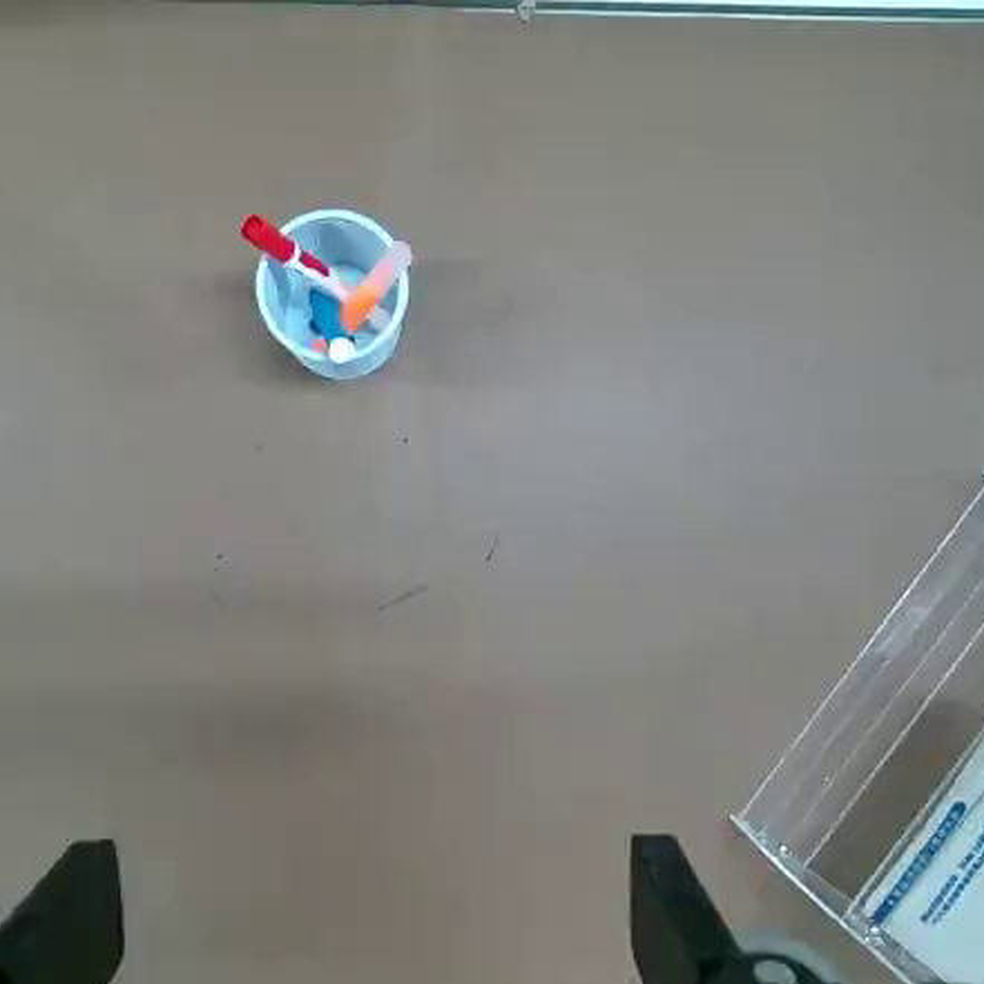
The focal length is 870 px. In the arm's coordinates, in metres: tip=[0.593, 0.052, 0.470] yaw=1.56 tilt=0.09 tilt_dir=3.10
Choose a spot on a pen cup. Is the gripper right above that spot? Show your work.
Pen cup: at (333, 291)
Going straight down, the gripper lands at: (420, 596)
Gap right in the picture ~ -0.051 m
Gap up in the picture ~ 0.196 m
Picture right, in the arm's axes = (cos(yaw), sin(yaw)) = (cos(1.56), sin(1.56)) = (0.011, 1.000)
Picture up, in the arm's axes = (-sin(yaw), cos(yaw)) = (-1.000, 0.011)
Move = gap right * picture right + gap up * picture up = -0.051 * (0.011, 1.000) + 0.196 * (-1.000, 0.011) = (-0.197, -0.049) m
New position = tip + move = (0.593, 0.052) + (-0.197, -0.049) = (0.396, 0.003) m
Distance to move = sqrt((-0.197)**2 + (-0.049)**2) = 0.203 m
Lined up (within 0.02 m)? 0.203 >= 0.02, so no
